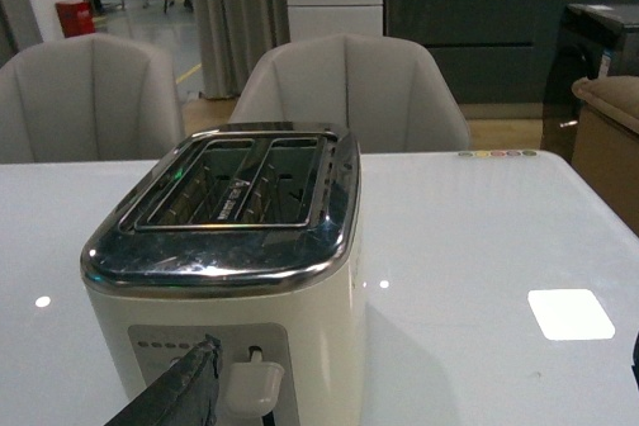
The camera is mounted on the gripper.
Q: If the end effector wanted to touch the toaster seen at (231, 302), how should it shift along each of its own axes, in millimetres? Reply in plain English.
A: The fingertips will meet the toaster seen at (231, 302) after a gripper-frame move of 77 mm left, 90 mm down and 127 mm forward.
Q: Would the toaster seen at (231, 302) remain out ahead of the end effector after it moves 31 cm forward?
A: no
